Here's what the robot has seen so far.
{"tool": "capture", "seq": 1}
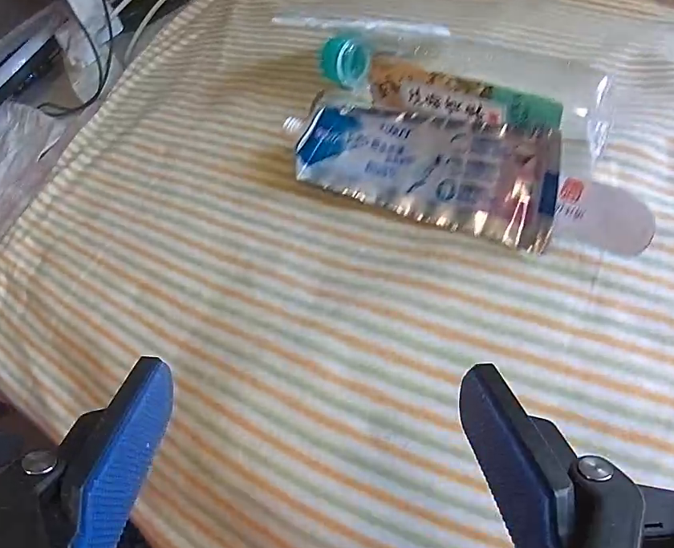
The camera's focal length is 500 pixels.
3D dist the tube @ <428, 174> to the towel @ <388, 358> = 101 mm
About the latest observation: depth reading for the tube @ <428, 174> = 254 mm
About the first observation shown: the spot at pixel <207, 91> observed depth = 368 mm
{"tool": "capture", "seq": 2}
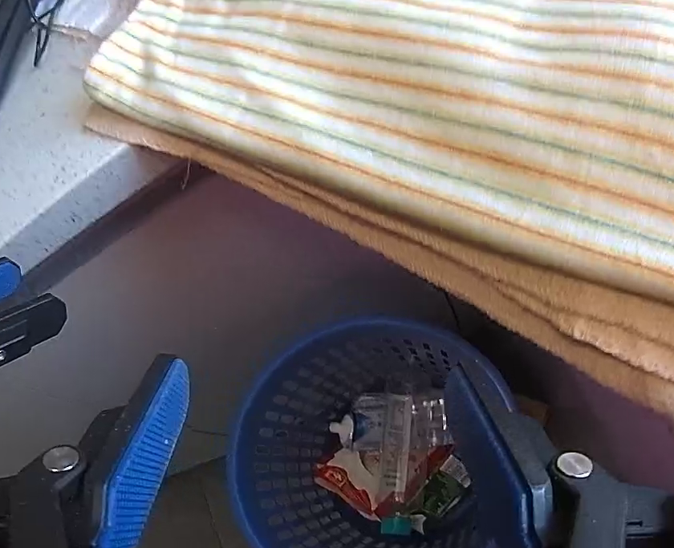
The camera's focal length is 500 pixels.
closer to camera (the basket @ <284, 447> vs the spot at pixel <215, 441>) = The basket @ <284, 447>
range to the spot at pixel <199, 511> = 937 mm
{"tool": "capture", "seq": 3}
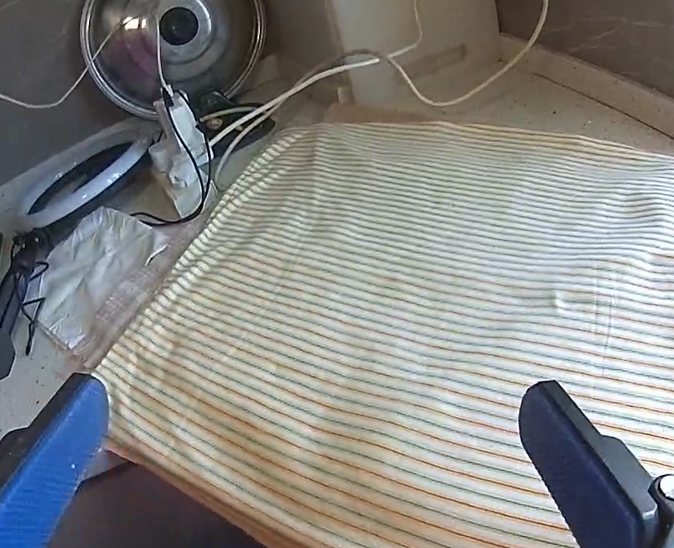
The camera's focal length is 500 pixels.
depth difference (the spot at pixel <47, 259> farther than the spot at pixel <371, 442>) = 260 mm
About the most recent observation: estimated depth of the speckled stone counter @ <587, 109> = 586 mm
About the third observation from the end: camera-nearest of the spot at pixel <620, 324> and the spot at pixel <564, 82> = The spot at pixel <620, 324>
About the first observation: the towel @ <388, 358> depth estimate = 214 mm
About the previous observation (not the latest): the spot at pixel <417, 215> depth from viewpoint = 159 mm
